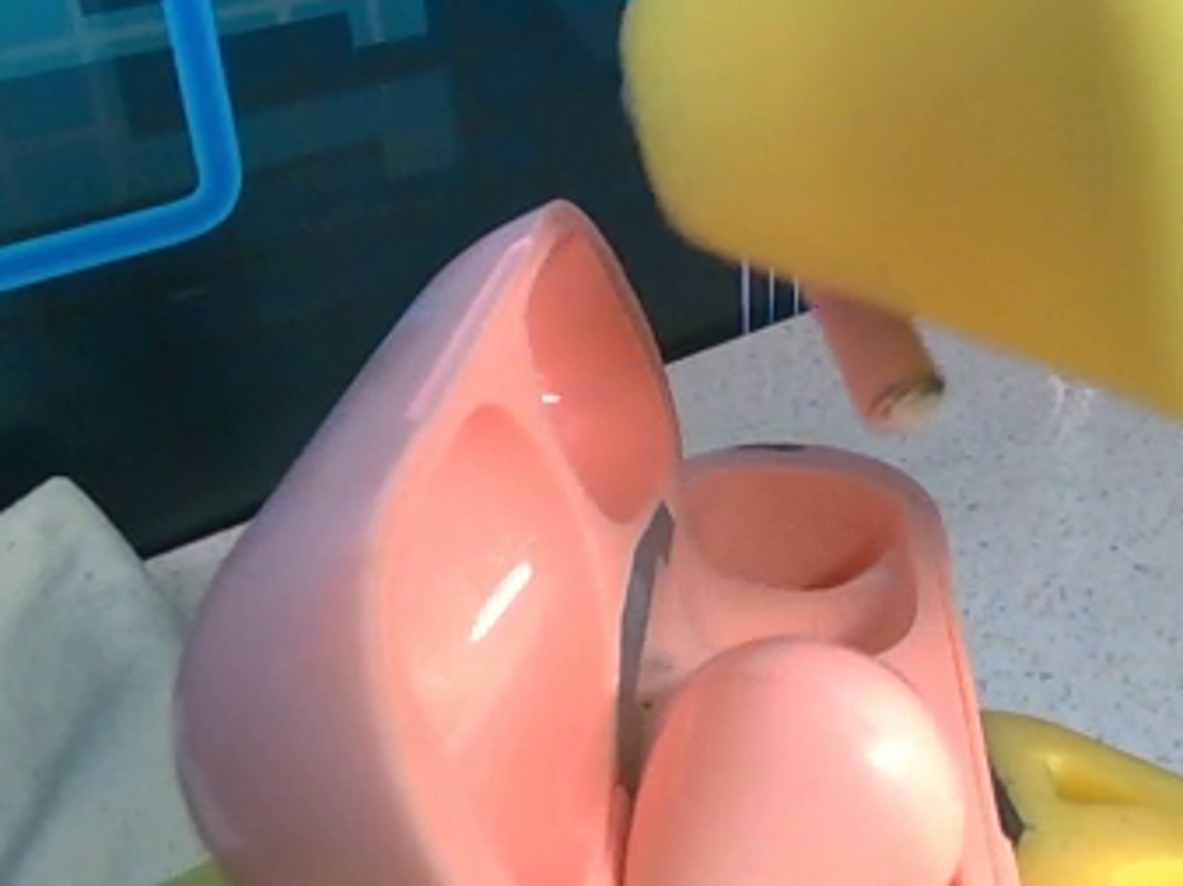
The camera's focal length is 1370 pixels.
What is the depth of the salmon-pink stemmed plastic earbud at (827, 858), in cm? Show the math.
True size ≈ 1.7 cm
Opposite edges: (632, 831), (955, 877)
Size in pixels = √((955 − 632)² + (877 − 831)²) = 326 px
Distance from the camera = focal length × true size ÷ size in pixels = 1370 × 1.7 ÷ 326 = 7.1 cm
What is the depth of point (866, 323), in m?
0.08
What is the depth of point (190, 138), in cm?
54.2
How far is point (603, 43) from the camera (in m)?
0.64
